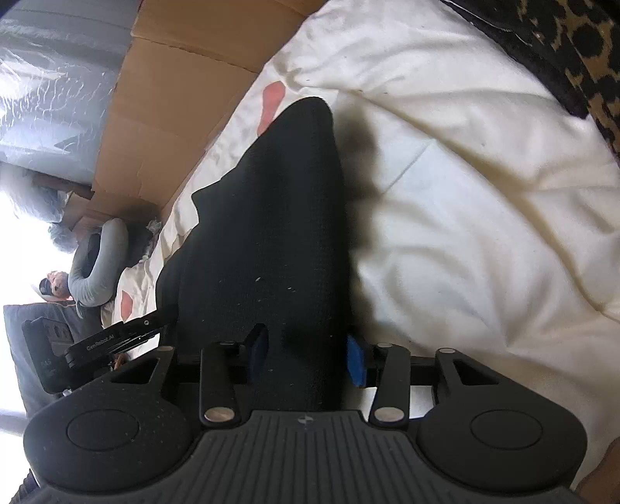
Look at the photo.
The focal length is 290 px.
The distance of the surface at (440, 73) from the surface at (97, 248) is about 905 mm.
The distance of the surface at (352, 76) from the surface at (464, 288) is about 176 mm.
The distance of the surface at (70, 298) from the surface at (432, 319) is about 1017 mm.
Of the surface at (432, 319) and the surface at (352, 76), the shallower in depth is the surface at (432, 319).
